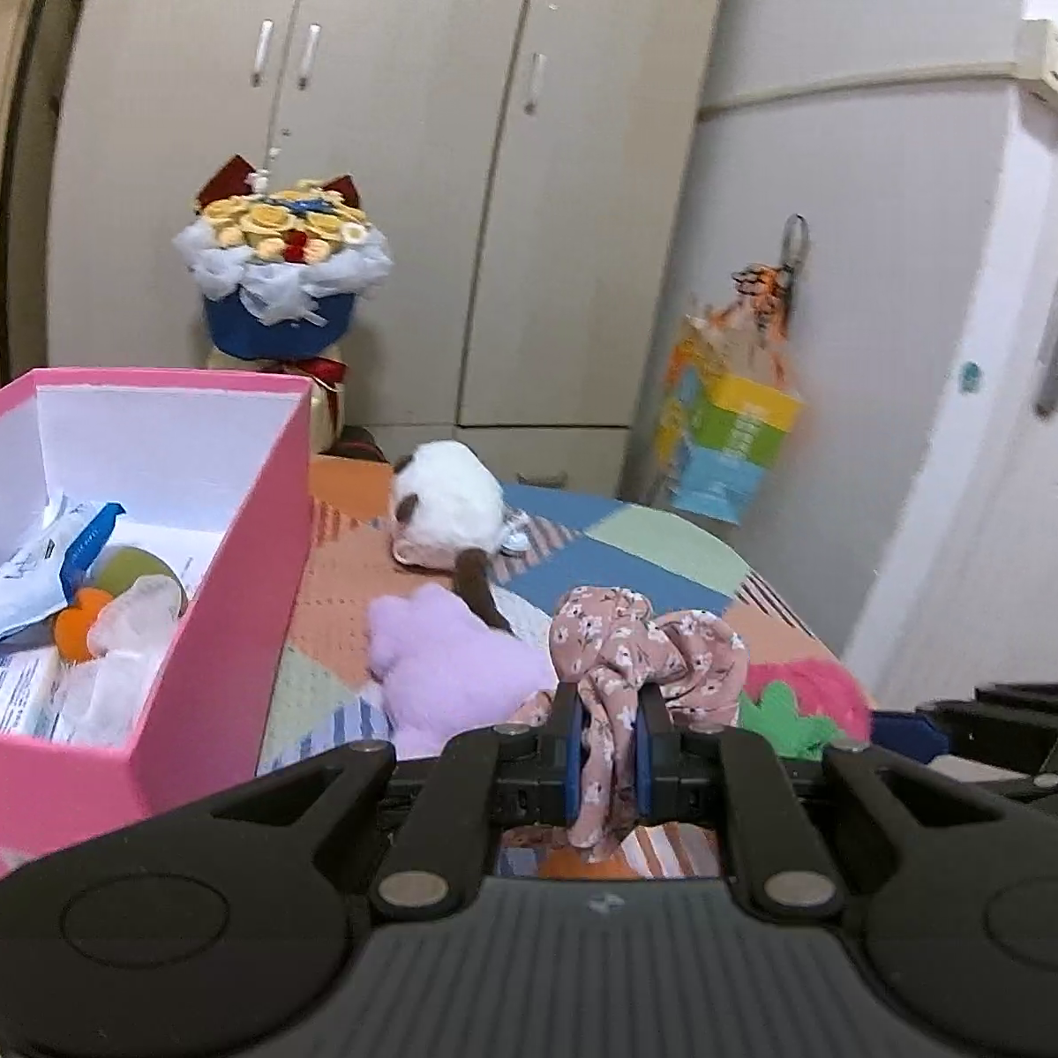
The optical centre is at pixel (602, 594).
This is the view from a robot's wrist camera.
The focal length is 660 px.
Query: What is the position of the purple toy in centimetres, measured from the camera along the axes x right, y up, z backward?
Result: -6.4, -5.5, -27.3
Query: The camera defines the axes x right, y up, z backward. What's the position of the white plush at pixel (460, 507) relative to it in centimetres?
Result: -8.1, 2.2, -37.3
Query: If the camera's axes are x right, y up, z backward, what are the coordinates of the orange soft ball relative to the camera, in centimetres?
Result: -22.9, -3.4, -21.7
